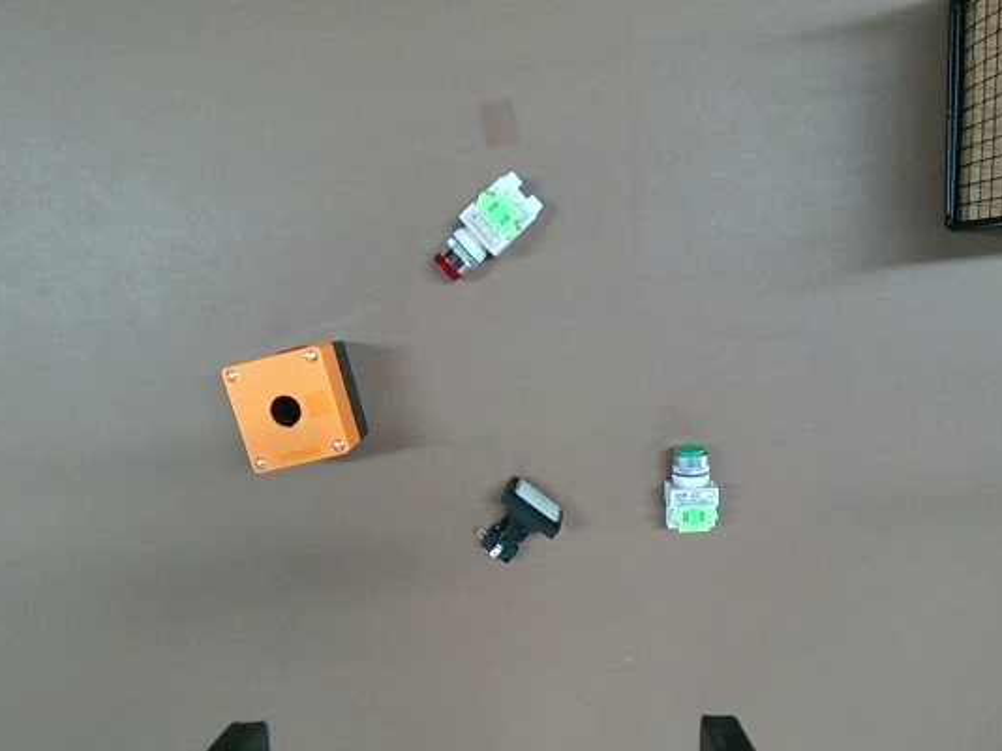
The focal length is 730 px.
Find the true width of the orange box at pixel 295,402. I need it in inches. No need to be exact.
3
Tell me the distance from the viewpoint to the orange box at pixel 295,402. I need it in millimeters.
515
